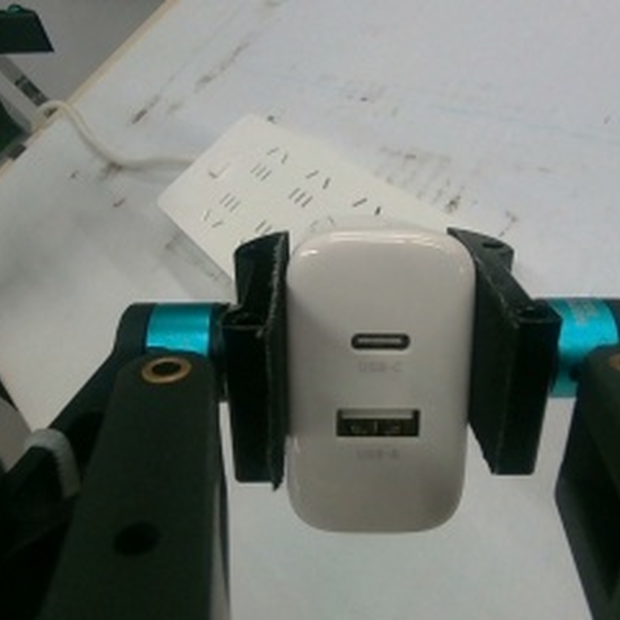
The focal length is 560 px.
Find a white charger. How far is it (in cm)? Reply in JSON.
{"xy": [381, 280], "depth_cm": 9.1}
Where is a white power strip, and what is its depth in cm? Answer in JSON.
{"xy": [267, 184], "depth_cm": 31.5}
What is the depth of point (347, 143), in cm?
35.2
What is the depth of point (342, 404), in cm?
9.6
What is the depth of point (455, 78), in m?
0.34
